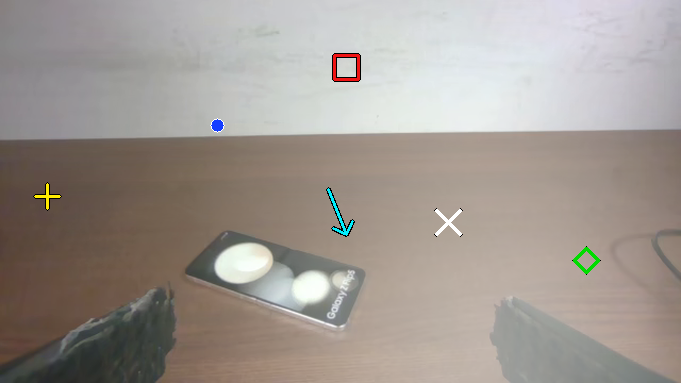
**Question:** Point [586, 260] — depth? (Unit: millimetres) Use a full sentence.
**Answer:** Point [586, 260] has a depth from the camera of 364 millimeters.

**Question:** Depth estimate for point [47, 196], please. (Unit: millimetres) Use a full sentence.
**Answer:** Measured from the camera, point [47, 196] is 441 millimeters away.

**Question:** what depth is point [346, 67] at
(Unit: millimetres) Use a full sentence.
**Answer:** The picture puts point [346, 67] at a depth of 565 millimeters.

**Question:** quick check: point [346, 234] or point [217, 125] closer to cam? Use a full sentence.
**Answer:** Of point [346, 234] and point [217, 125], the one in front from the camera's view is point [346, 234].

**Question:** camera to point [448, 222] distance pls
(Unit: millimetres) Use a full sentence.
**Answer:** Along the camera's viewing axis, point [448, 222] is 415 millimeters out.

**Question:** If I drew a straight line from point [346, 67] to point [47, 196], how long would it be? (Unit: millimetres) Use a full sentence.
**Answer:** The estimated distance from point [47, 196] to point [346, 67] is 458 millimeters.

